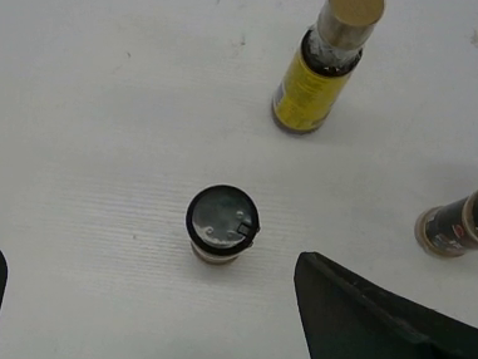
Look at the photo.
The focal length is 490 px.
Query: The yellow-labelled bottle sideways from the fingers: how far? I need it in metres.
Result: 0.095 m right
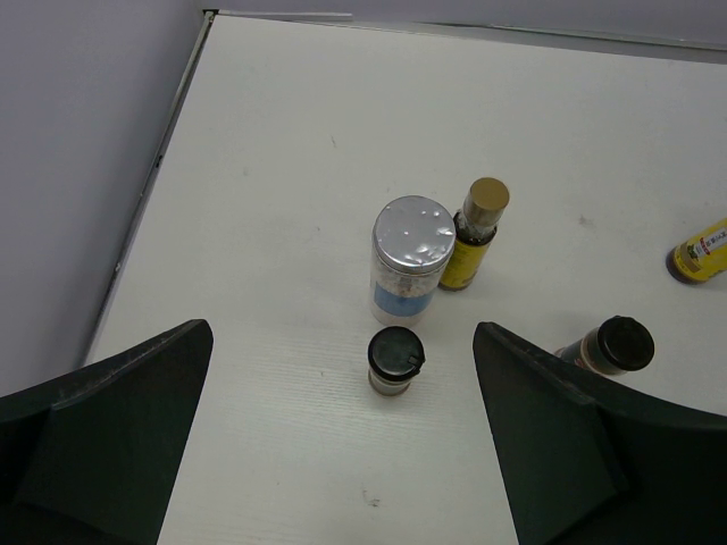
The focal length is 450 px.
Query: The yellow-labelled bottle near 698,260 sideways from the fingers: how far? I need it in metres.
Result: 0.324 m right
